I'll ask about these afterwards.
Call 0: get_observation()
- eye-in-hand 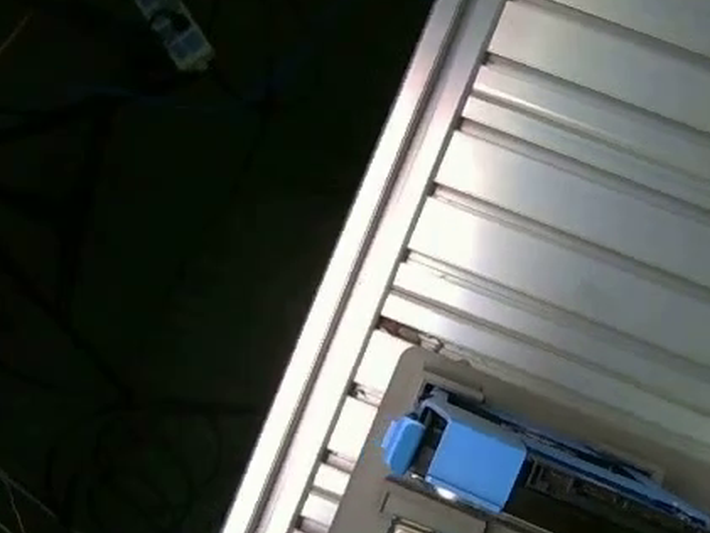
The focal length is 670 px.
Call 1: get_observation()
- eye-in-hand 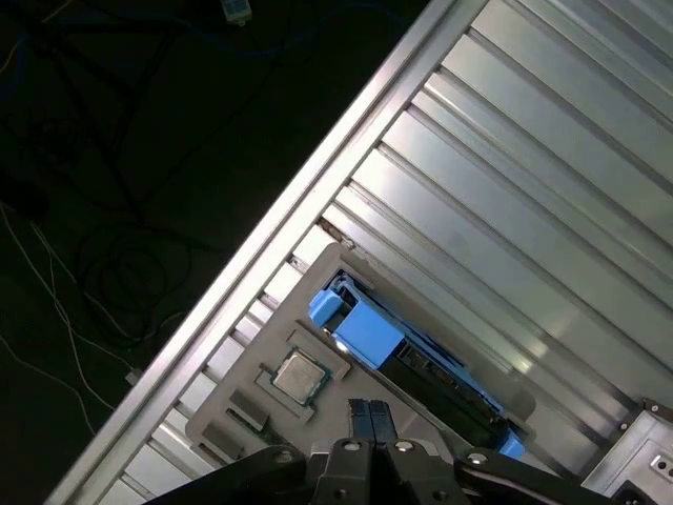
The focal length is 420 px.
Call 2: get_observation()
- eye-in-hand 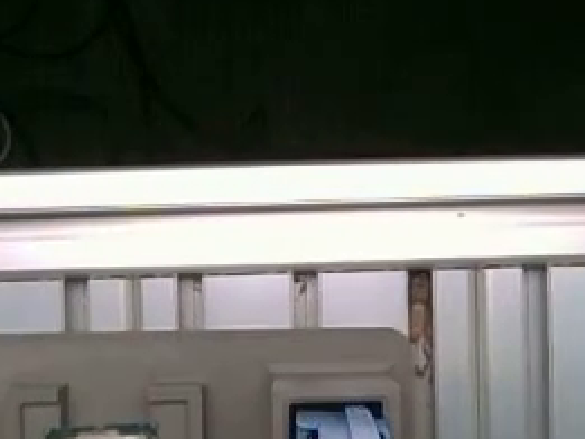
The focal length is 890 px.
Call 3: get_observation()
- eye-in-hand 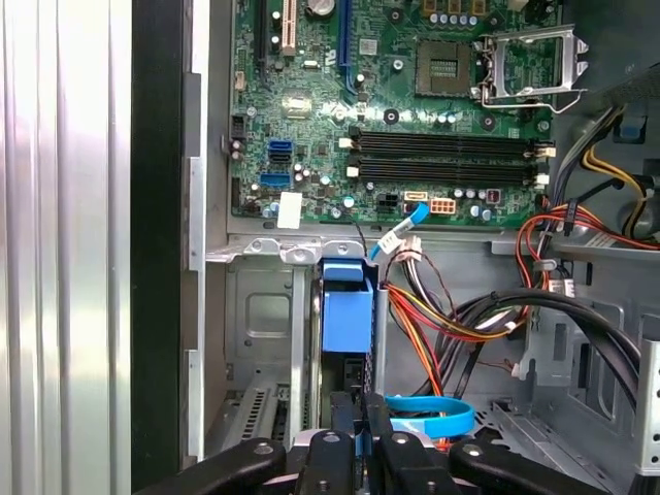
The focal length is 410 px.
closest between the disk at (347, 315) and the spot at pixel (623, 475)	The disk at (347, 315).
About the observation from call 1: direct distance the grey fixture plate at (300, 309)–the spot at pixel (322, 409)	0.3 feet.
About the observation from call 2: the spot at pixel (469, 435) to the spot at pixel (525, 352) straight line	0.1 feet.
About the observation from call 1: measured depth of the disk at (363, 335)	0.6 feet.
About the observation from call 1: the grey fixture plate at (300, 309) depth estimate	1.1 feet.
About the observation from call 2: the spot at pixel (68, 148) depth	3.8 feet.
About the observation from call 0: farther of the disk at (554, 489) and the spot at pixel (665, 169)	The spot at pixel (665, 169).
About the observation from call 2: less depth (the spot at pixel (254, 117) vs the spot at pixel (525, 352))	The spot at pixel (525, 352).
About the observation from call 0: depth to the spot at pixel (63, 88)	4.3 feet.
